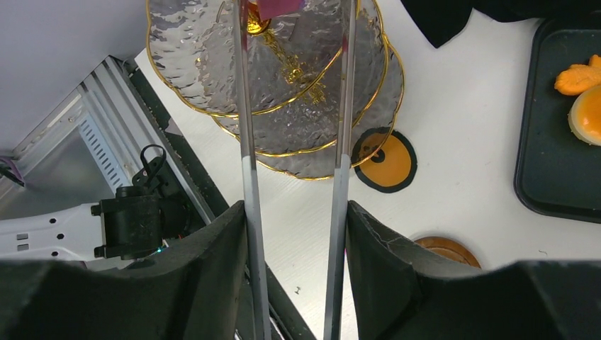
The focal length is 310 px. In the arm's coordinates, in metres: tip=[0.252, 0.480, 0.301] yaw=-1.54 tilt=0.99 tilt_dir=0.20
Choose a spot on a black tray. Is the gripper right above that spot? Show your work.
Black tray: at (558, 168)
Spot straight below the gripper: (349, 198)
Gap right in the picture ≈ 0.248 m
Gap up in the picture ≈ 0.035 m
Picture right, in the arm's axes = (cos(yaw), sin(yaw)) = (cos(-1.54), sin(-1.54)) = (0.031, -1.000)
Picture up, in the arm's axes = (-sin(yaw), cos(yaw)) = (1.000, 0.031)
Move = gap right · picture right + gap up · picture up = 0.248 · (0.031, -1.000) + 0.035 · (1.000, 0.031) = (0.043, -0.247) m
New position = tip + move = (0.252, 0.480) + (0.043, -0.247) = (0.295, 0.233) m
Length of the move = √(0.043² + (-0.247)²) = 0.251 m
Lined up (within 0.02 m)? 0.251 ≥ 0.02, so no
